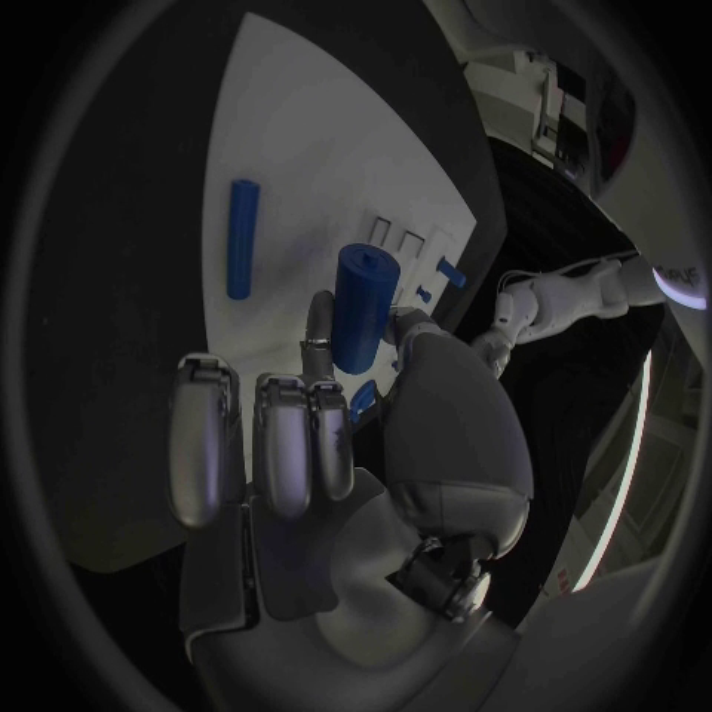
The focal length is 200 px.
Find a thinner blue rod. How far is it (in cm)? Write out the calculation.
Position in the image: (241, 239)
Endpoints: (235, 300), (245, 180)
Apparent size = √((245 − 235)² + (300 − 180)²) = 120 px
Physical size ≈ 5.2 cm
Depth = focal length × physical size / apparent size = 200 × 5.2 / 120 = 8.7 cm
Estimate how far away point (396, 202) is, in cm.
15.9
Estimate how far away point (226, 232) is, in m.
0.09
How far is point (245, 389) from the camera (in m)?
0.15
